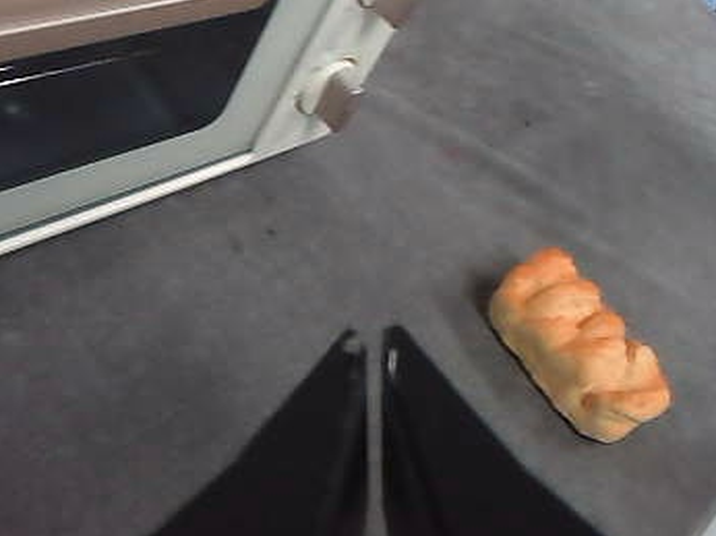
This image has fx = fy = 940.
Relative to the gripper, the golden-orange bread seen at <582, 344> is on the right.
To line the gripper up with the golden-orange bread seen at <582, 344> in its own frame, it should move 10.6 cm to the right and 20.4 cm down.
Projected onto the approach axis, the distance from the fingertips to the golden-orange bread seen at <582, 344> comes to 31.5 cm.
